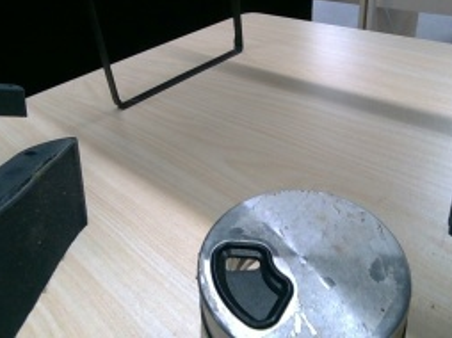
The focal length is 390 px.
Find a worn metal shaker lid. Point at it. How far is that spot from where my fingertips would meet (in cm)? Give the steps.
Where the fingertips would meet: at (259, 147), depth ≈ 11.2 cm
Worn metal shaker lid: at (303, 271), depth ≈ 9.7 cm
Ahead = object depth − fingertip depth = 9.7 − 11.2 = -1.5 cm
Right of the fingertips ≈ 1.0 cm
Down from the fingertips ≈ 3.1 cm
Distance = √(ahead² + right² + down²) = √((-1.5)² + 1.0² + 3.1²) = 3.6 cm
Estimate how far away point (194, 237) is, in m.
0.25
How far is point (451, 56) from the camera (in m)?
0.46
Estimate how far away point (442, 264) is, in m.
0.22
